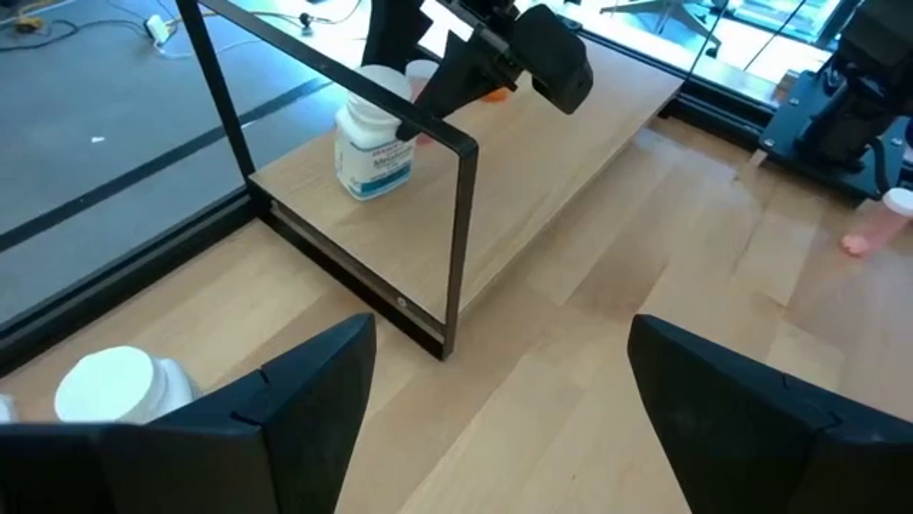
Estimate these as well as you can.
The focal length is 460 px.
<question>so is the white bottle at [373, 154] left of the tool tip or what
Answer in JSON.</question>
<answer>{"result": true}</answer>
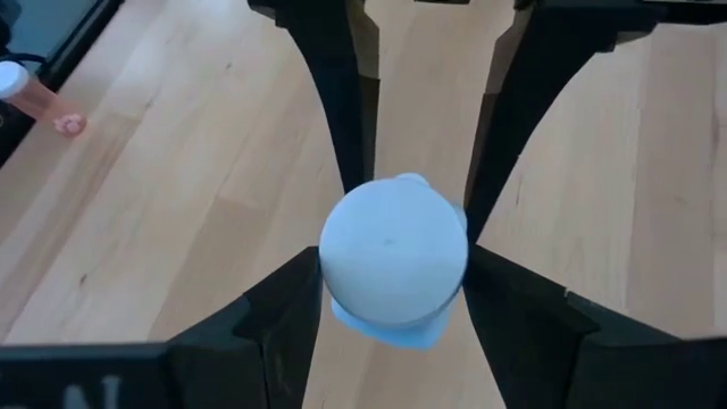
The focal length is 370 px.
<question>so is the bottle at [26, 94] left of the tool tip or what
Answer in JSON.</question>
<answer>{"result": true}</answer>
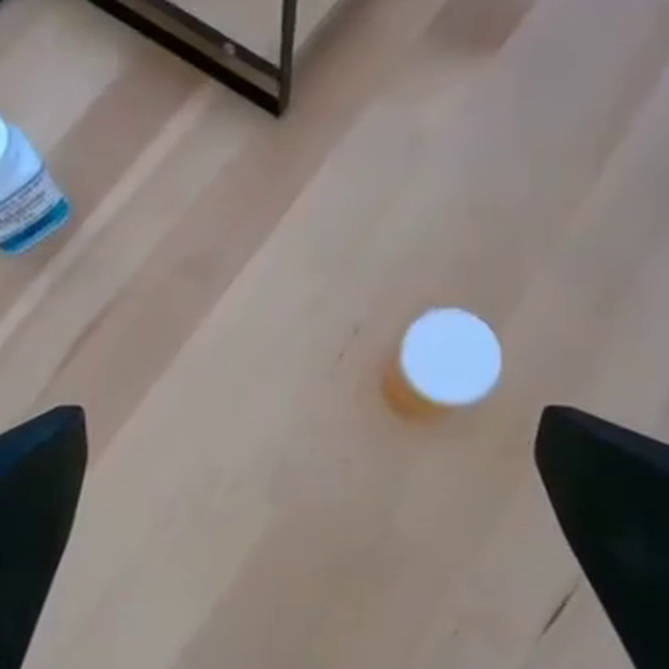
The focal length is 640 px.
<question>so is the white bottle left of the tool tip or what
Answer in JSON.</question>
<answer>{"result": true}</answer>
